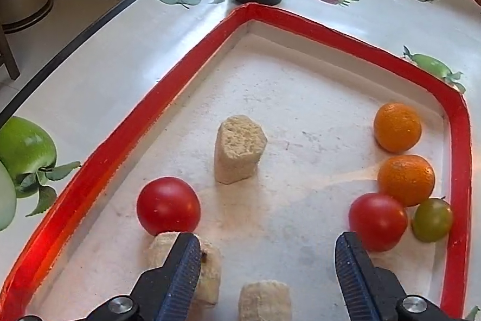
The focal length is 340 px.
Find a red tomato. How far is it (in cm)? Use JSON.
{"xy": [167, 205], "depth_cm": 15.1}
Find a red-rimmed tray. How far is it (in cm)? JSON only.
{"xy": [74, 205], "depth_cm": 14.7}
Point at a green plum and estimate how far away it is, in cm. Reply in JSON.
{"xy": [433, 220], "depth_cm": 18.0}
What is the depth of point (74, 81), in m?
0.201
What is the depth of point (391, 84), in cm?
27.0
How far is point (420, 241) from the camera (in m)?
0.191
